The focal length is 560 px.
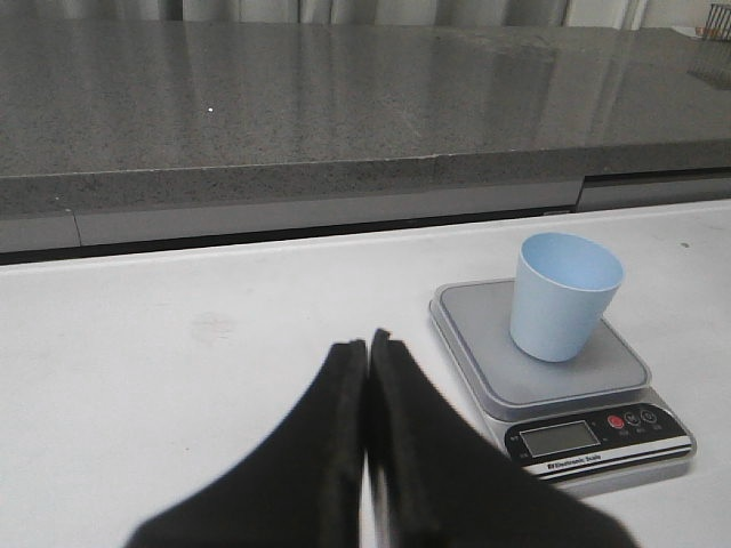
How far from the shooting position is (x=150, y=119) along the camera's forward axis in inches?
25.26

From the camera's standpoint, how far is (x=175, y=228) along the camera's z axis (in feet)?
1.938

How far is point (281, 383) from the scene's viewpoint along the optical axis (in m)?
0.454

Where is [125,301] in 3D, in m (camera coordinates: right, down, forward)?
(-0.224, 0.049, 0.523)

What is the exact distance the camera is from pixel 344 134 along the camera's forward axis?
25.50 inches

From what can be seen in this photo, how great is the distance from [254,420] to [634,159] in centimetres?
55.4

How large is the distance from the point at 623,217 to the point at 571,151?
136 millimetres

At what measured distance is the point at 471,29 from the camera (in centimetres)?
118.4

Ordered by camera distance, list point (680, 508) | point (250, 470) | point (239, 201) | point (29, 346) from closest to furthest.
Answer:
point (250, 470), point (680, 508), point (29, 346), point (239, 201)

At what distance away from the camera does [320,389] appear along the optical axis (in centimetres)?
9.7

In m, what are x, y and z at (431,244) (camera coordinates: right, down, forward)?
(0.074, -0.004, 0.642)

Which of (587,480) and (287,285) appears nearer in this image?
(587,480)

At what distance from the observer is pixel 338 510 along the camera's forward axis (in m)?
0.066

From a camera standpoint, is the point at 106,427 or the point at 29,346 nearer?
the point at 106,427

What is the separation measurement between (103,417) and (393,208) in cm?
36.9

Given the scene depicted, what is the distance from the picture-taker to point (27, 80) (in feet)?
2.343

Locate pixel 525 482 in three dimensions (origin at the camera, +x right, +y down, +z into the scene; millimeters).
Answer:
(19, 28, 67)

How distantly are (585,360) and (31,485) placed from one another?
408 millimetres

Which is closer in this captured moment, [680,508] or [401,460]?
[401,460]

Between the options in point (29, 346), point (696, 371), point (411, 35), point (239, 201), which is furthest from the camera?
point (411, 35)

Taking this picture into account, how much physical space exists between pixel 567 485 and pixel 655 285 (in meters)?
0.311

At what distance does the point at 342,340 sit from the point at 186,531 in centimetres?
44.2

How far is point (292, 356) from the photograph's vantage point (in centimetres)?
48.0
